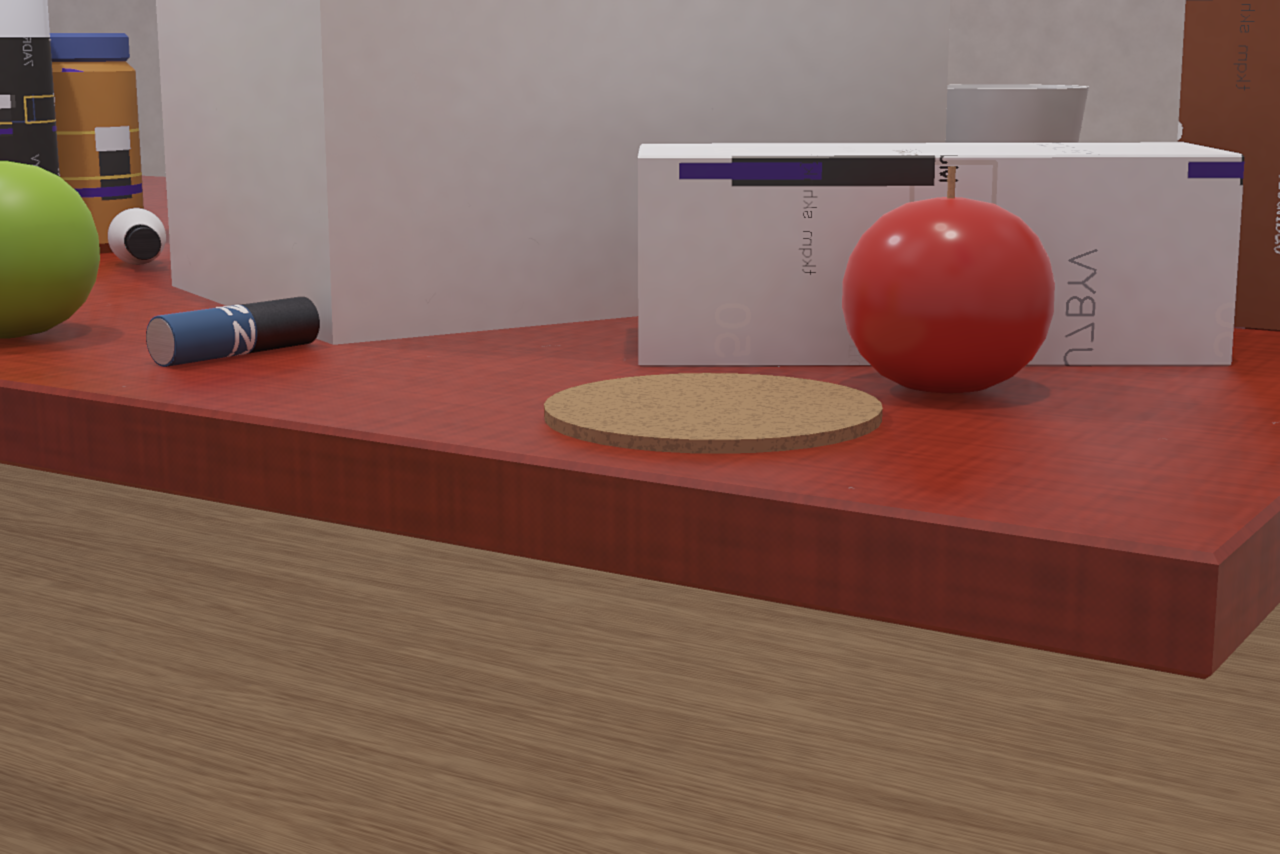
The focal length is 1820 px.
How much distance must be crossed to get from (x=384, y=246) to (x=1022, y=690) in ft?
7.624

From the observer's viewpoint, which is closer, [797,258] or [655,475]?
[655,475]

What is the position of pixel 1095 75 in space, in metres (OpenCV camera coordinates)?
(0.980, -0.756, 3.922)

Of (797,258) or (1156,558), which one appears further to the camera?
(797,258)

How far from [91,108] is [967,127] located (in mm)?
460

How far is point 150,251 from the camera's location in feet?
2.978

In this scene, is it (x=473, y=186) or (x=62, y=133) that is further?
(x=62, y=133)

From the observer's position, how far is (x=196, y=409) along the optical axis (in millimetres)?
575

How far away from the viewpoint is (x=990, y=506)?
1.479ft

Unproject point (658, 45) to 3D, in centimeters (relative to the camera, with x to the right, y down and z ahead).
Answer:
(0.8, -15.6, 74.4)

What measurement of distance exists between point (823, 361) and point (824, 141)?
185 mm

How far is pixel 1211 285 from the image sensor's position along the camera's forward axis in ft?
2.082

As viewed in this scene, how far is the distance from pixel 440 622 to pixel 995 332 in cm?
270.5

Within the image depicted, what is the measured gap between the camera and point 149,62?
14.539 ft

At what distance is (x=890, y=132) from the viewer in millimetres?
814

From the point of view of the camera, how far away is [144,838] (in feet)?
7.675

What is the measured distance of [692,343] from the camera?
0.641 metres
